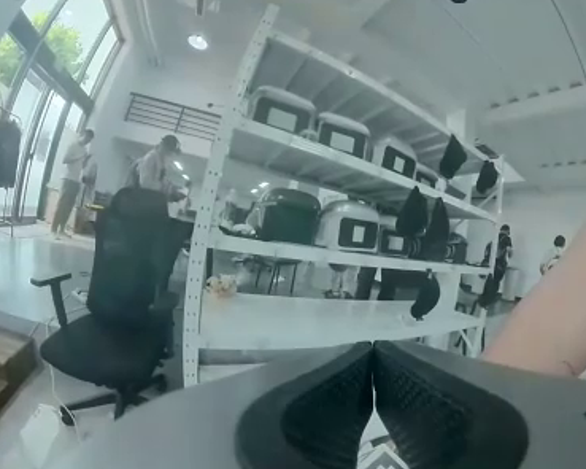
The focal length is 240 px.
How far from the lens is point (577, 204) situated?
2.727 meters

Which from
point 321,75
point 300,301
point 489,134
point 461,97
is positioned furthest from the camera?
point 489,134

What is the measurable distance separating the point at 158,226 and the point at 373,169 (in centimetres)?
116.0

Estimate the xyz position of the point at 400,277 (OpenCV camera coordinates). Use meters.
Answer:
(1.032, 0.432, 2.148)

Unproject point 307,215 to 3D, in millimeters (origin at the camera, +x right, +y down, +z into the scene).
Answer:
(68, -94, 1195)

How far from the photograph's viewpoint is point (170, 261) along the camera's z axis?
4.351 ft

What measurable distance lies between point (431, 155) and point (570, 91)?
1.901 m

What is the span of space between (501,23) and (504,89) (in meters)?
0.963

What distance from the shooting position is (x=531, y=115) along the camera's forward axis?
1.624 meters

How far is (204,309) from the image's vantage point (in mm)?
1144

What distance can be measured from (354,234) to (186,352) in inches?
35.22

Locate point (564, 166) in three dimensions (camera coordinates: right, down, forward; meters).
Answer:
(4.514, -1.213, 2.309)

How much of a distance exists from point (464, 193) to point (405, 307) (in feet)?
3.838

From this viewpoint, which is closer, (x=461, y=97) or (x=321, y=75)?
(x=321, y=75)

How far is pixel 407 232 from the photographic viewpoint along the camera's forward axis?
116.4 cm

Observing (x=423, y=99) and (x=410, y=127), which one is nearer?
(x=410, y=127)

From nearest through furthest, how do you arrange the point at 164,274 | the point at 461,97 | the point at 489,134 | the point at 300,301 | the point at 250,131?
the point at 250,131
the point at 164,274
the point at 300,301
the point at 461,97
the point at 489,134

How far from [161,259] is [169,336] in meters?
0.383

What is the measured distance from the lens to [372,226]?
122.5 cm

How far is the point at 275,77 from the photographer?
1.213 meters

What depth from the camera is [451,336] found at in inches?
85.62

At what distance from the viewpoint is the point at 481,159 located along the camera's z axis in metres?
1.390

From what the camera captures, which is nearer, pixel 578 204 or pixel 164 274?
pixel 164 274
